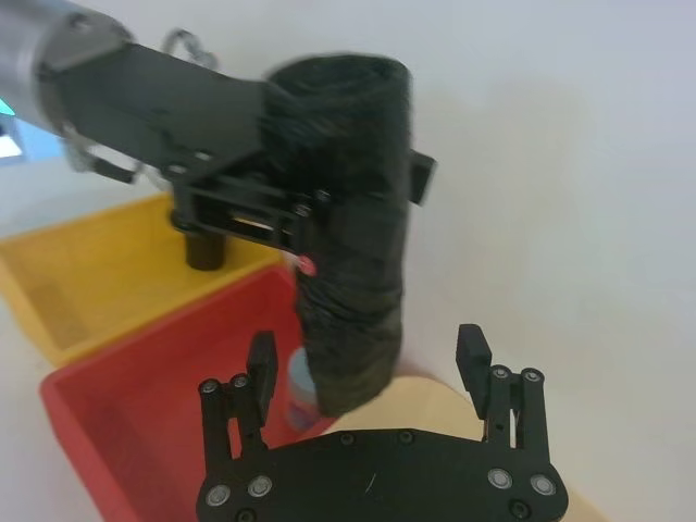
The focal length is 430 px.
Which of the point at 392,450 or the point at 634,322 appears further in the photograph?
the point at 634,322

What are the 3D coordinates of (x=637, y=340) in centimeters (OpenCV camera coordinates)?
(16.9, 4.7, 24.8)

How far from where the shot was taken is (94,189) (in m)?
0.58

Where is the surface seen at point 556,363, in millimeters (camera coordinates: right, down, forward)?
(144, 72, 296)

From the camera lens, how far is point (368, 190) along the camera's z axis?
134 millimetres

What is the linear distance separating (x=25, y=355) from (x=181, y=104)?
380 mm

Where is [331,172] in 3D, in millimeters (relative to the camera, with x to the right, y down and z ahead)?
(-6, -27, 129)

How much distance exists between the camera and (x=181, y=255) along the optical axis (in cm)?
53.8

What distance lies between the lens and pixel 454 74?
0.906 feet

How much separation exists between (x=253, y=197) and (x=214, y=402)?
0.220ft

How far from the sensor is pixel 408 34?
289 millimetres

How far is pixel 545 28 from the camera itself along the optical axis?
8.94 inches

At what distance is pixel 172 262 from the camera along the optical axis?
526 mm

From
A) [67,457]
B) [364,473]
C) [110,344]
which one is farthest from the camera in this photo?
[110,344]

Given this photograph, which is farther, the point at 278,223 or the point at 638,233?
the point at 638,233

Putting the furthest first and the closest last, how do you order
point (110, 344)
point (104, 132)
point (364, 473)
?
point (110, 344)
point (104, 132)
point (364, 473)

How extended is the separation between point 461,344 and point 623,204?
0.14 meters

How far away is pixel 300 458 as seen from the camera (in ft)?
0.34

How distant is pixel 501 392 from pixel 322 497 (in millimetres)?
77

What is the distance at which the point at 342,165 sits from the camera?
12.7 centimetres

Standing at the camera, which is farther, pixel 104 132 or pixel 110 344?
pixel 110 344

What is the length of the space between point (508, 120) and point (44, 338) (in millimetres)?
390

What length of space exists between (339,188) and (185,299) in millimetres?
325
